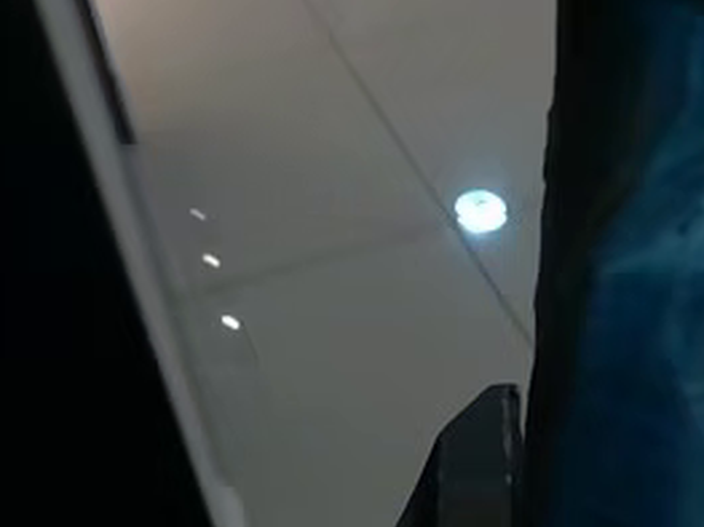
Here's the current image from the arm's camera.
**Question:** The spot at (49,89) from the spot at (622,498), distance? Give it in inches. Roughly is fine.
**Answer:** 10 inches.

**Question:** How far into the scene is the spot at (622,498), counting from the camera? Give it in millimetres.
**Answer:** 57 millimetres.

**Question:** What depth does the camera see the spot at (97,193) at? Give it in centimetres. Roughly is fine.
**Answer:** 32 centimetres.

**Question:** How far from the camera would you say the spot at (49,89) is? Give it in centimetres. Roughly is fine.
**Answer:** 29 centimetres.

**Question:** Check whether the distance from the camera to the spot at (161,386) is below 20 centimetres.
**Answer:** No.

